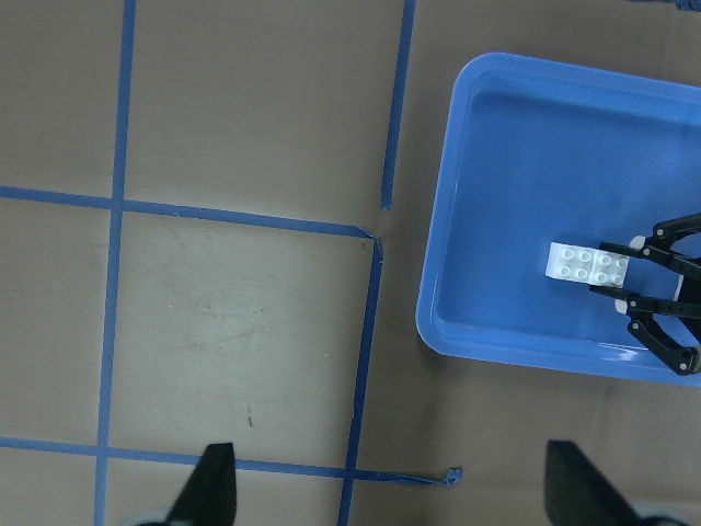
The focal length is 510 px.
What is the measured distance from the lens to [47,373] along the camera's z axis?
0.482 metres

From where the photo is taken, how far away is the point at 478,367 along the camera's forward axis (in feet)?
1.635

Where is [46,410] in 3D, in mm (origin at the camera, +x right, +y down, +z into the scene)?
(-295, 140, 487)

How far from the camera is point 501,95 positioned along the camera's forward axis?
1.514 ft

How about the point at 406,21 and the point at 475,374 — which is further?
the point at 475,374

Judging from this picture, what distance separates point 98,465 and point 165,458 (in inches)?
2.61

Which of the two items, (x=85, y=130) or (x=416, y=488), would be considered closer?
(x=85, y=130)

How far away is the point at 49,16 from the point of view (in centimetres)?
43.8

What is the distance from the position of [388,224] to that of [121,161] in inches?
9.81

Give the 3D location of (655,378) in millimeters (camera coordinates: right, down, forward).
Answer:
(286, 107, 479)

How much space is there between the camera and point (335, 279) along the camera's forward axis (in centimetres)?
48.1

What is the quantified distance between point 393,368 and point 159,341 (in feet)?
0.740

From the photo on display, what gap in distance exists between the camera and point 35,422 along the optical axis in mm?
488

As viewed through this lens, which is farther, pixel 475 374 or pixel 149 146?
pixel 475 374

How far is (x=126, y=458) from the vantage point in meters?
0.497

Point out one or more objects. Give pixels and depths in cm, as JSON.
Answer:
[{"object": "white blocks", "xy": [589, 265], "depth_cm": 46.8}, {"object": "blue tray", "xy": [515, 164], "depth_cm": 47.1}]

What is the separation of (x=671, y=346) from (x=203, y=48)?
1.547 feet

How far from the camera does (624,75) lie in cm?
43.4
